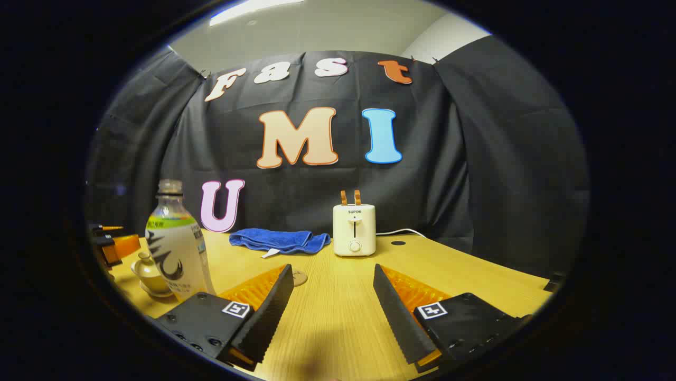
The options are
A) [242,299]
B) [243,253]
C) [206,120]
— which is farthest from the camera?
[206,120]

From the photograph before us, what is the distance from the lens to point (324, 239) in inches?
24.02

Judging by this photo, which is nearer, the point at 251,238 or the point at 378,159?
the point at 251,238

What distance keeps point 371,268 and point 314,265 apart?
149 millimetres

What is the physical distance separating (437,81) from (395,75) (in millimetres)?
248

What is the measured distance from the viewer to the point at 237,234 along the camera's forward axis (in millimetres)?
543

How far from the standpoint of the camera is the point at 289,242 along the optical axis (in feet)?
1.867

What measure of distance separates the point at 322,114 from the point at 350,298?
791 mm

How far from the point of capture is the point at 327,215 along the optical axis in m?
0.717

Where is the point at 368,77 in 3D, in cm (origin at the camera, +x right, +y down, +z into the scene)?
(15.4, -70.8, 69.6)

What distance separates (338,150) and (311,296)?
62.9 centimetres

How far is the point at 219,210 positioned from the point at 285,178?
1.302 feet

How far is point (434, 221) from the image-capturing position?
2.231ft

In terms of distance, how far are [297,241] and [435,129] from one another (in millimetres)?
805

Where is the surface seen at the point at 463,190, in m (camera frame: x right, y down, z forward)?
(0.581, -0.021, 0.645)

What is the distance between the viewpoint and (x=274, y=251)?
0.483 meters

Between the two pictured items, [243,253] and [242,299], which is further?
[243,253]

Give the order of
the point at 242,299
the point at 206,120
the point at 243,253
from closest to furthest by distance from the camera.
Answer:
the point at 242,299 < the point at 243,253 < the point at 206,120

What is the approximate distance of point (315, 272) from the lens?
14.38 inches

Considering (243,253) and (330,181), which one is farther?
(330,181)

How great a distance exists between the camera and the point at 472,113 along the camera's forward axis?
517mm

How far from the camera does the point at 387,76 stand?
27.10 inches

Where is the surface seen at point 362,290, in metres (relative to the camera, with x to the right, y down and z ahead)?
(0.043, 0.206, 0.276)
